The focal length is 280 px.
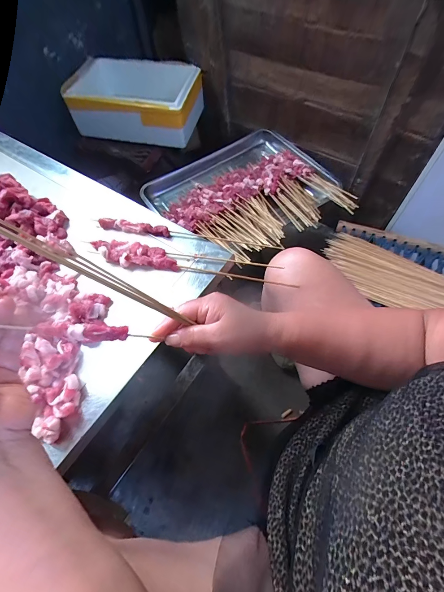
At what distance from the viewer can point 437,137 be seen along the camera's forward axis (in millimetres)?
719

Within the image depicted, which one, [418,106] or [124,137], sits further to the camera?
[124,137]

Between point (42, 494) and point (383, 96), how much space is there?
3.182 feet

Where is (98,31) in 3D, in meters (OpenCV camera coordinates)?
(-0.412, -0.885, 0.953)

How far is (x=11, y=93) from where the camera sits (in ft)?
2.512

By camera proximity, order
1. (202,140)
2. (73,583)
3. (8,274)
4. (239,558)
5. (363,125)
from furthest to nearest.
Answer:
(202,140)
(363,125)
(8,274)
(239,558)
(73,583)

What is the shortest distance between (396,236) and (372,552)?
2.231ft

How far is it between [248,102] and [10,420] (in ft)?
3.296

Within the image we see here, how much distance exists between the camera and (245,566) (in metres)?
0.278

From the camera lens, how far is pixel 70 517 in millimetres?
184

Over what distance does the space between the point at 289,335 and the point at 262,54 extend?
76.6cm

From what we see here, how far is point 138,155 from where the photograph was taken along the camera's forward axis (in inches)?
32.84

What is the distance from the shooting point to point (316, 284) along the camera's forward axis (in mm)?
398

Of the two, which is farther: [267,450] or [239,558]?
[267,450]

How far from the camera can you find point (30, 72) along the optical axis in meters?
0.762

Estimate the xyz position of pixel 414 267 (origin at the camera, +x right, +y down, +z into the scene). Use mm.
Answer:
(443, -67, 655)

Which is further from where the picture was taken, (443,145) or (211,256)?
(443,145)

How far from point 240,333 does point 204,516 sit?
64.4 cm

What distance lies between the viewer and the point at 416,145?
749mm

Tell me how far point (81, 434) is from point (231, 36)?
89.2cm

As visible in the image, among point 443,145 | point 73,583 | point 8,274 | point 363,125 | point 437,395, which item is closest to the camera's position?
point 73,583

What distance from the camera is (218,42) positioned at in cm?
72.2

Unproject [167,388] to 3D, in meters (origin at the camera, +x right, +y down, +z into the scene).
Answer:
(-0.150, 0.254, 0.784)
